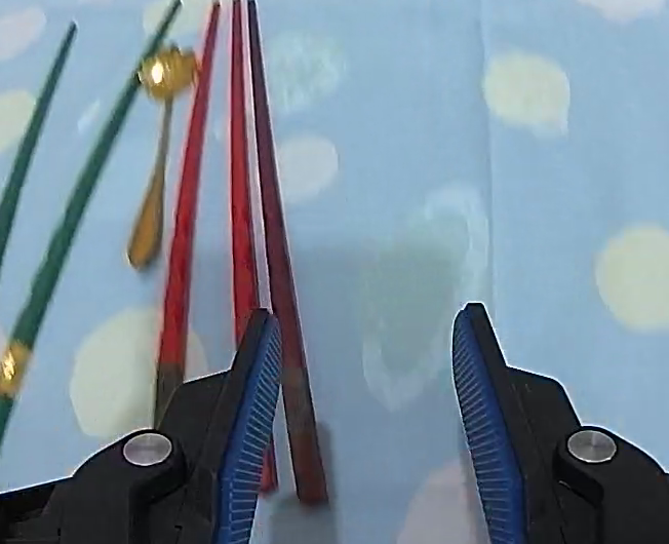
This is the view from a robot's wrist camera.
Compare the depth of the spot at 640,427 and the spot at 588,197. Which is farther?
spot at 588,197
Compare the depth of the spot at 428,510 and the spot at 73,118. Which is farther?
spot at 73,118
Compare the depth of the spot at 94,203 and the spot at 286,401. Which is farther?
spot at 94,203
What's the length of the vector from the spot at 73,118 to the spot at 428,510, in cm? Leave out the unit.
22.8
What's the depth of the spot at 610,439 in this frame, in cm? Leave out the unit.
7.9
